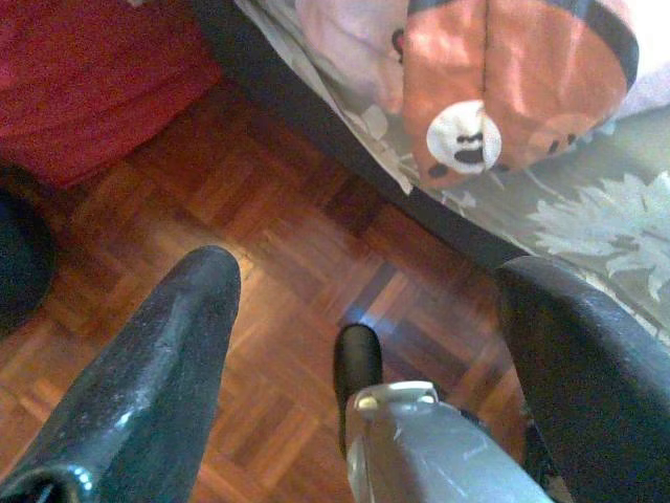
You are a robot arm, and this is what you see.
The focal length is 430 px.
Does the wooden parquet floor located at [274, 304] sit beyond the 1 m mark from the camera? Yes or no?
No.
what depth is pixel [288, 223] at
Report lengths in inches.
25.9 in.
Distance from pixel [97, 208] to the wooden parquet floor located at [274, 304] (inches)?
12.4 in.
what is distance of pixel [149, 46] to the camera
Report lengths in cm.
53.5 cm.
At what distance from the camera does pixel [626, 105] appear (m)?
0.230 m.
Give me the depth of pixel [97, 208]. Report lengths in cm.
65.4 cm.
